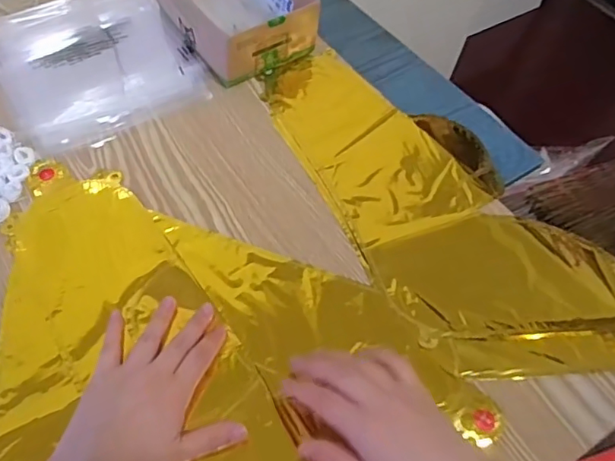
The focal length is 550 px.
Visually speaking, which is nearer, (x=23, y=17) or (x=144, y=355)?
(x=144, y=355)

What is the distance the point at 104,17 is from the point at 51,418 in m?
0.50

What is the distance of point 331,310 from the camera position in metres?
0.48

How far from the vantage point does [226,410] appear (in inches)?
16.56

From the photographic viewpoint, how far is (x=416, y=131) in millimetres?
603

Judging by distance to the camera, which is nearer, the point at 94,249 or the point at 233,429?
the point at 233,429

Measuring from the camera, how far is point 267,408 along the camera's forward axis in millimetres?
425

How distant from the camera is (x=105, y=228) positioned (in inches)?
19.38

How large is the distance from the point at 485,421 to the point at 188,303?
251 millimetres

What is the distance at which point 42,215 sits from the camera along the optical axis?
491 millimetres

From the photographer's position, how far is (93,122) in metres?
0.56

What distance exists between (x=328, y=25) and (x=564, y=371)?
526 millimetres

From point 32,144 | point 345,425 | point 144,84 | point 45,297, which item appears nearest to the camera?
point 345,425

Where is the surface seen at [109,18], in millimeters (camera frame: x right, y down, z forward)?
(-257, -274, 664)

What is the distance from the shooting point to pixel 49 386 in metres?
0.41

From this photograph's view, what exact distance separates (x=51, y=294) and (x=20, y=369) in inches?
2.63

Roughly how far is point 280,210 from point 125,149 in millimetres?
177

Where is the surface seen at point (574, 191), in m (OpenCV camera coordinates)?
(0.406, -0.063, 0.918)

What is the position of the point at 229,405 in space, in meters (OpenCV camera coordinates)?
(-0.061, 0.134, 0.422)

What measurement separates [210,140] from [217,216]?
0.10 meters

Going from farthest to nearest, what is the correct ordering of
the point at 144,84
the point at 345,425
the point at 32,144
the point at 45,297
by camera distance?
the point at 144,84
the point at 32,144
the point at 45,297
the point at 345,425

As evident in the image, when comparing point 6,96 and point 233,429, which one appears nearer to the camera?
point 233,429

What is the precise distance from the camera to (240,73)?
0.59m
